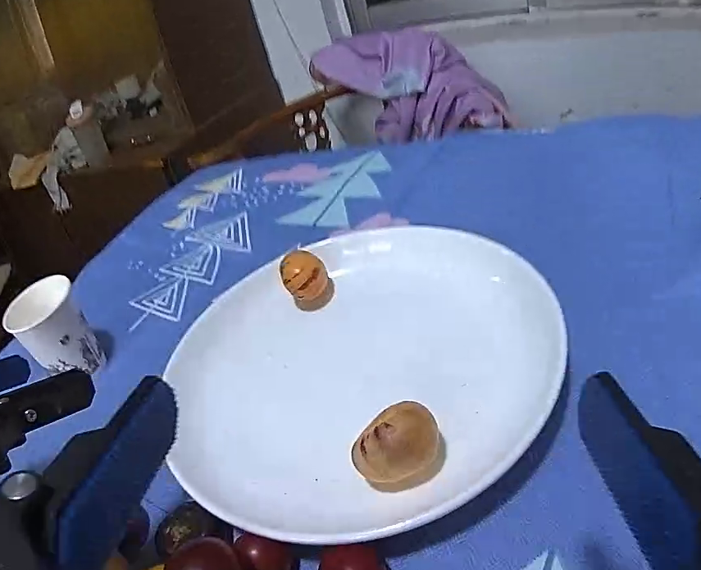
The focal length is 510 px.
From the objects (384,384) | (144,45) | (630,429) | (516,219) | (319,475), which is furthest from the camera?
(144,45)

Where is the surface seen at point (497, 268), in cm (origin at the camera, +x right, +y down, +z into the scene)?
(10.0, -1.0, 33.5)

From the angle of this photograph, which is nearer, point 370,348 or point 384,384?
point 384,384

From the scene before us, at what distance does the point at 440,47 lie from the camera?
39.00 inches

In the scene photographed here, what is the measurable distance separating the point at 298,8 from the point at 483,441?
4.579 feet

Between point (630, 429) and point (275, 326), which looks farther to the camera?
point (275, 326)

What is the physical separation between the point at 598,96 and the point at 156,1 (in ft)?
3.74

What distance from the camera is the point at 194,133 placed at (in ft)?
3.88

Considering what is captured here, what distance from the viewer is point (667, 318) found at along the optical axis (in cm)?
28.3

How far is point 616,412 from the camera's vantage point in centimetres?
9.1

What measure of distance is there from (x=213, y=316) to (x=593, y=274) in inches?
11.15

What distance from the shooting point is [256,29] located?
136.6 cm

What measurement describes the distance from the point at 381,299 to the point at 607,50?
1096mm

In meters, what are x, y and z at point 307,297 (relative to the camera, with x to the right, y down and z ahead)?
(-0.033, 0.009, 0.379)

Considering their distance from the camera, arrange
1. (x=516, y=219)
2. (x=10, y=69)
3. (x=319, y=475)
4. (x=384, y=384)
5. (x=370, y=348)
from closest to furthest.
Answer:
(x=319, y=475), (x=384, y=384), (x=370, y=348), (x=516, y=219), (x=10, y=69)

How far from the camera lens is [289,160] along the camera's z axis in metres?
0.65

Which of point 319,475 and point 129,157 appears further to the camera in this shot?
point 129,157

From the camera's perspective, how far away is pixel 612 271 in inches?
13.08

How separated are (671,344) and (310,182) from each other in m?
0.42

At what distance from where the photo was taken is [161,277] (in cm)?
51.3

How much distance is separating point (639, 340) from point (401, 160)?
348mm

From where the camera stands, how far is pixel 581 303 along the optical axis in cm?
32.1

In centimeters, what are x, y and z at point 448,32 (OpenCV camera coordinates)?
(26.2, -68.6, 123.7)
